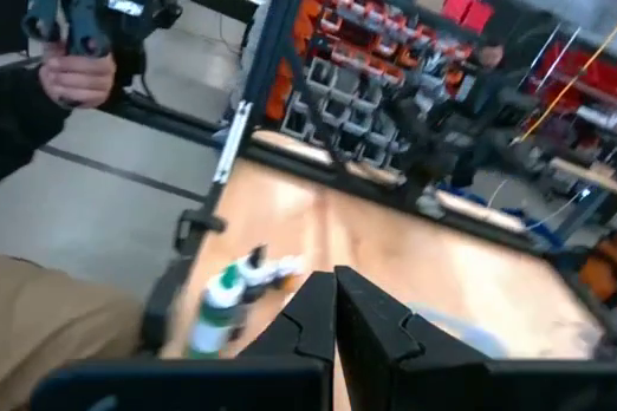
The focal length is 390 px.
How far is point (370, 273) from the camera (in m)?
0.583
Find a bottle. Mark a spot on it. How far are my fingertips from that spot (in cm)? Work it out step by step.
Where the fingertips would meet: at (333, 282), depth ~ 10.9 cm
Bottle: at (214, 324), depth ~ 33.4 cm
Ahead = object depth - fingertip depth = 33.4 - 10.9 = 22.5 cm
Right of the fingertips ~ -8.1 cm
Down from the fingertips ~ 7.5 cm
Distance = sqrt(ahead**2 + right**2 + down**2) = sqrt(22.5**2 + (-8.1)**2 + 7.5**2) = 25.1 cm
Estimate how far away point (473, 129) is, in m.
0.608
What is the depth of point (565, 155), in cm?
248.4
